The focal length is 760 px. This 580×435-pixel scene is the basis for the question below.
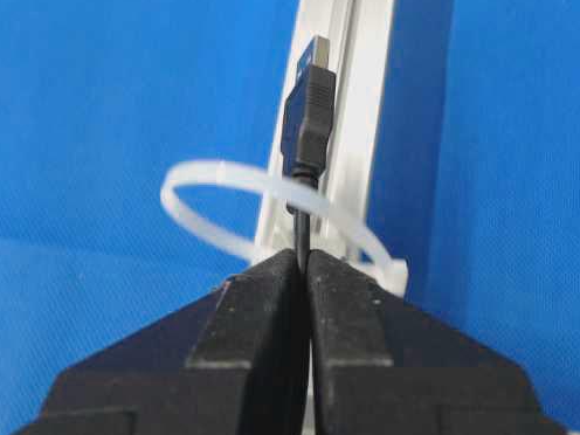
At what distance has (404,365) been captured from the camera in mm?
82

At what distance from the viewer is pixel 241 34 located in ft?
0.867

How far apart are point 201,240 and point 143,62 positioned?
0.222 feet

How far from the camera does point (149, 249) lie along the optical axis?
234 millimetres

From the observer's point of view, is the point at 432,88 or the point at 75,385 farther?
the point at 432,88

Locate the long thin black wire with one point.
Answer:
(304, 230)

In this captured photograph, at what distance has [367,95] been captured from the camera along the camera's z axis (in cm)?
22.6

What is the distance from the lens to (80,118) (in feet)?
0.825

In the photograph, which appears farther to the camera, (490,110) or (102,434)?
(490,110)

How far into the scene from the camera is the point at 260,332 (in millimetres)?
97

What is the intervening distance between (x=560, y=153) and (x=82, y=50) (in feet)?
0.540

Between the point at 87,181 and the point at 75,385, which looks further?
the point at 87,181

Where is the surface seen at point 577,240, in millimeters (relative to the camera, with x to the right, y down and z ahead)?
(91, 7, 240)

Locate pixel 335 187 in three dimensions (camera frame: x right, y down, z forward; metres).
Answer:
(0.013, -0.008, 0.214)

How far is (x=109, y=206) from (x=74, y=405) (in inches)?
6.77

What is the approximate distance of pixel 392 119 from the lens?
0.840ft

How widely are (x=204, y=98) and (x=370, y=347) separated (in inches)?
7.04

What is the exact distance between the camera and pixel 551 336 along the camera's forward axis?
22.6 cm
